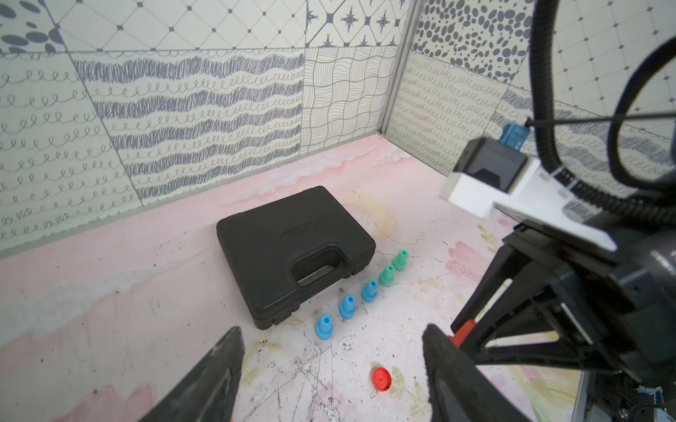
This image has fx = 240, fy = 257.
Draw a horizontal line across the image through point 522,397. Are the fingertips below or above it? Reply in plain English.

The fingertips appear above point 522,397 in the image.

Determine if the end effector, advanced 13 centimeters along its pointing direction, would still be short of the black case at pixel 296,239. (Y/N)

Y

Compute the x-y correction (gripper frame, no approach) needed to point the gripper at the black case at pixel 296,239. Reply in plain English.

In the gripper's own frame, pointing the fingers straight at the black case at pixel 296,239 calls for a shift of 6 centimeters to the left and 14 centimeters down.

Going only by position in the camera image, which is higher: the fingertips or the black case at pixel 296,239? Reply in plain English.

The black case at pixel 296,239 is higher in the camera image.

